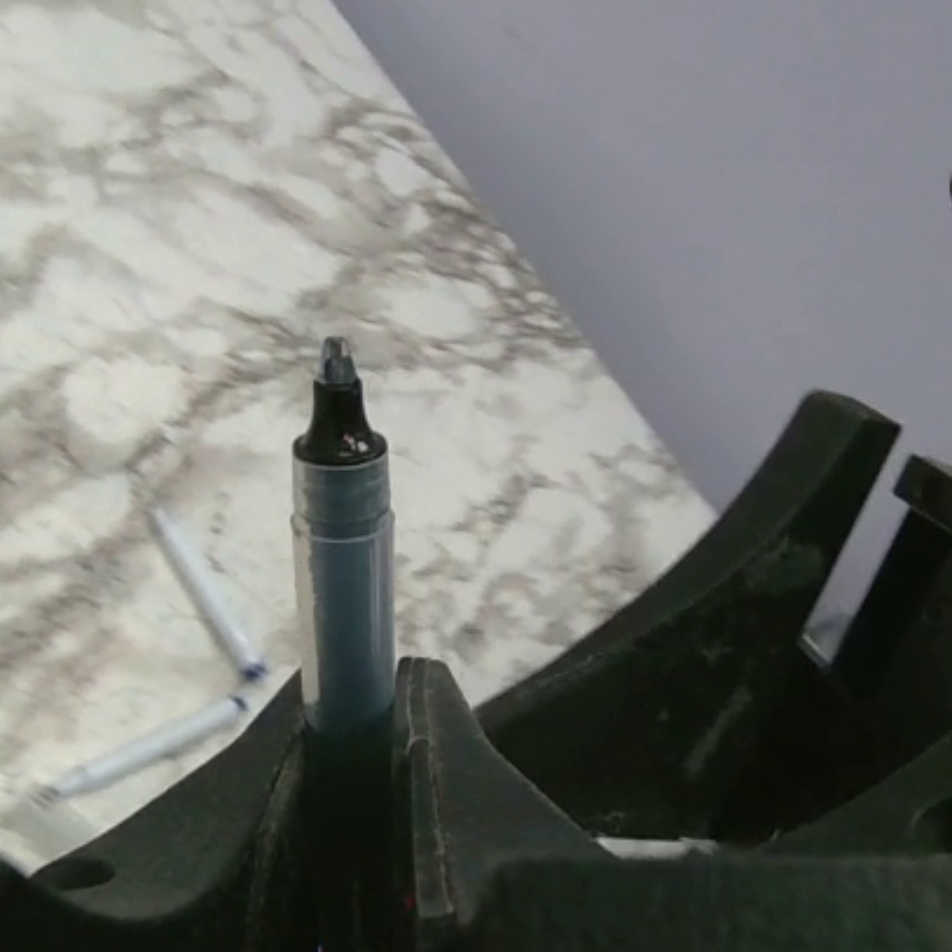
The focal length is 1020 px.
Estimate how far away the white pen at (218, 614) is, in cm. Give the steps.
Real size ≈ 8.2 cm
Opposite edges: (157, 509), (256, 678)
Size in pixels = √((256 − 157)² + (678 − 509)²) = 196 px
Depth = focal length × real size / size in pixels = 1020 × 8.2 / 196 = 42.7 cm
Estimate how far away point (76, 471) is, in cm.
41.0
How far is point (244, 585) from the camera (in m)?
0.434
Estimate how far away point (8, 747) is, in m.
0.340
